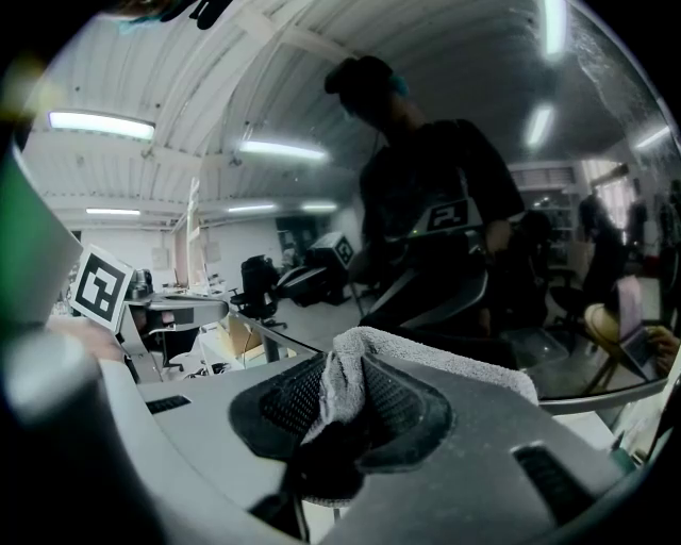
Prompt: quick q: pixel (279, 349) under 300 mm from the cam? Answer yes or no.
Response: no

